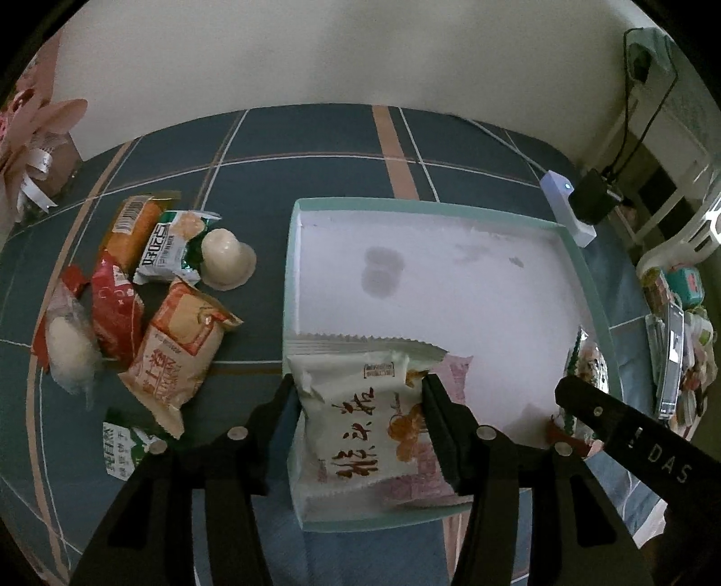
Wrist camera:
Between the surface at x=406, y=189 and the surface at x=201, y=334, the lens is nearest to the surface at x=201, y=334.
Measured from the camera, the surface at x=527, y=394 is 0.19 metres away.
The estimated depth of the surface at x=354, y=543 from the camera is 0.14 metres.
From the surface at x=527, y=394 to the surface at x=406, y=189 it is 0.23 metres.
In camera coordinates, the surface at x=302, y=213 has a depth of 0.21 metres.
